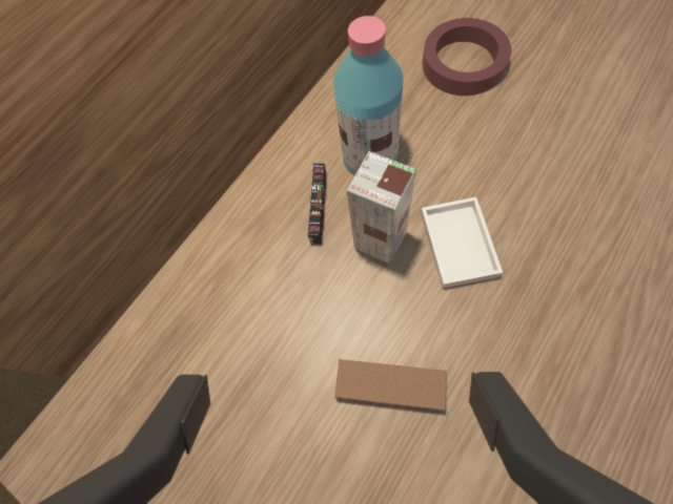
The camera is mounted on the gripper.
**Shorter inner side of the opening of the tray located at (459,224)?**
5.3 cm

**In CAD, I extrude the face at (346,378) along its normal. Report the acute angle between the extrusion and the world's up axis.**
0 deg

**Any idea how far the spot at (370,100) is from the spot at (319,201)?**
12.7 cm

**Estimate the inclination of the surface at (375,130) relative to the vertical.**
0 deg

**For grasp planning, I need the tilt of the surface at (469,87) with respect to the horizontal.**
90 deg

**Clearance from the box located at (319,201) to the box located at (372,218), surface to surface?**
3.6 cm

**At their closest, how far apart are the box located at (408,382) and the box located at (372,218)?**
10.6 cm

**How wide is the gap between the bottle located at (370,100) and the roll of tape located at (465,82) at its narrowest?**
9.8 cm

